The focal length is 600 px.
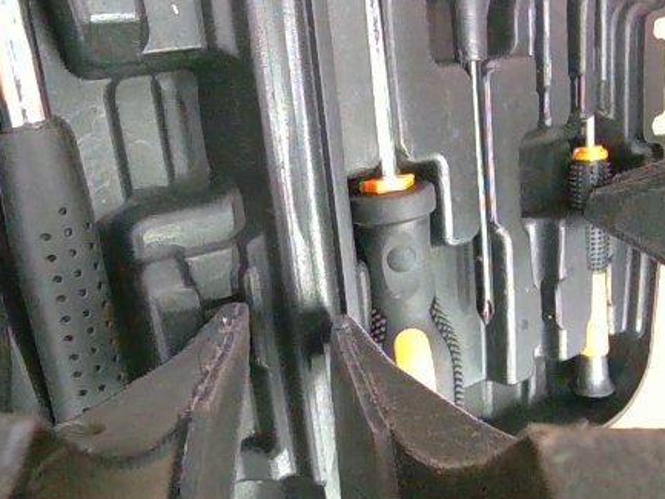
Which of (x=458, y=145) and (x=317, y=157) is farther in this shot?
(x=458, y=145)

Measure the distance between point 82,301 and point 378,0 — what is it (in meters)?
0.103

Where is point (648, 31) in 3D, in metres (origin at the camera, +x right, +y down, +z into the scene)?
(0.106, -0.073, 0.207)

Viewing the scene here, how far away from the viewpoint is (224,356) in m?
0.109

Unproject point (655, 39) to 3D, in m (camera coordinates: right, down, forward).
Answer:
(0.109, -0.071, 0.209)

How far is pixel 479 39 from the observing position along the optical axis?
0.568 ft

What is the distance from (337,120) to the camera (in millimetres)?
146

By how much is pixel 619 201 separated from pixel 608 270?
0.111ft

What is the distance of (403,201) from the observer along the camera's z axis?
15.9cm

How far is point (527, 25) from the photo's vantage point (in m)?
0.189

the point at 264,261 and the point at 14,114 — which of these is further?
the point at 264,261

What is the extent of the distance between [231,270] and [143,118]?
4.1cm

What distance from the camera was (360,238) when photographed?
160mm

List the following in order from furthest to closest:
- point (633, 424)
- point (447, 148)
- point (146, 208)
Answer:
point (633, 424)
point (447, 148)
point (146, 208)

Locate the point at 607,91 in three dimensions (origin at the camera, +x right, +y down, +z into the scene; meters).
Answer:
(0.092, -0.053, 0.208)

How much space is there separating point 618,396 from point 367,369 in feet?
0.559

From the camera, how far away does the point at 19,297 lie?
120 millimetres

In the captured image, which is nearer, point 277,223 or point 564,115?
point 277,223

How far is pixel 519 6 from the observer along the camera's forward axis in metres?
0.187

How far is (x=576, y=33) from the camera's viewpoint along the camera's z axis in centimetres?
19.9

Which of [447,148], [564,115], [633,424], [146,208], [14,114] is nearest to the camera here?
[14,114]

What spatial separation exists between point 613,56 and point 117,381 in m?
0.187
